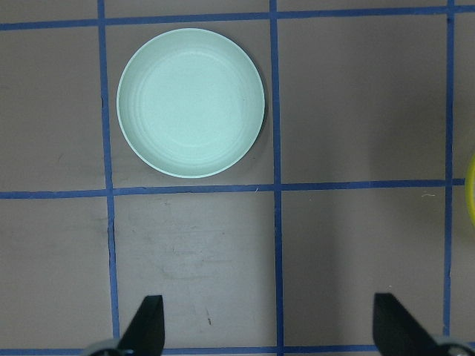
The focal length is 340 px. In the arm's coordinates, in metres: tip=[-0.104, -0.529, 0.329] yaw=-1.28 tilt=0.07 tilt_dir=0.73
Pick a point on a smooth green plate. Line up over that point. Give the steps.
Smooth green plate: at (190, 94)
Spot straight below the gripper: (255, 208)
Offset right in the picture ≈ -0.090 m
Offset up in the picture ≈ 0.163 m
Picture right, in the arm's axes = (cos(yaw), sin(yaw)) = (cos(-1.28), sin(-1.28)) = (0.287, -0.958)
Picture up, in the arm's axes = (-sin(yaw), cos(yaw)) = (0.958, 0.287)
Move = offset right · picture right + offset up · picture up = -0.090 · (0.287, -0.958) + 0.163 · (0.958, 0.287) = (0.130, 0.133) m
Target = tip + move = (-0.104, -0.529) + (0.130, 0.133) = (0.026, -0.396) m
Distance to move = √(0.130² + 0.133²) = 0.186 m
Lined up before the move (within 0.02 m)? 0.186 ≥ 0.02, so no
